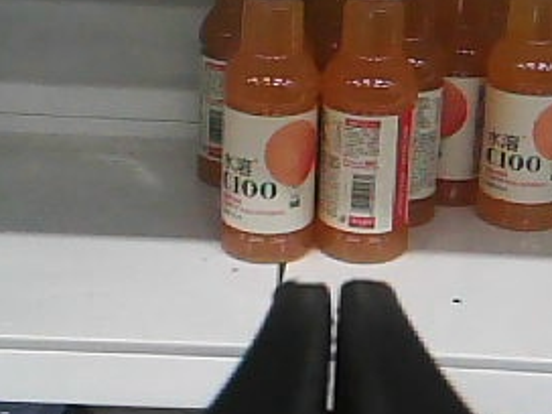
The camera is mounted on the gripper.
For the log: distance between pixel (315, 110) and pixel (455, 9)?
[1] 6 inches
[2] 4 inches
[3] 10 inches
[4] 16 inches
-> [1]
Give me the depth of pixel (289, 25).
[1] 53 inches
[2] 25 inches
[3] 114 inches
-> [2]
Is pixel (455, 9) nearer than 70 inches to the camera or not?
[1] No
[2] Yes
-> [2]
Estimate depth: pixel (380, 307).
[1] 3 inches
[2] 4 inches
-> [2]
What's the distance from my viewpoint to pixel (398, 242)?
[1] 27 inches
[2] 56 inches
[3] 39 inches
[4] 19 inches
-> [1]
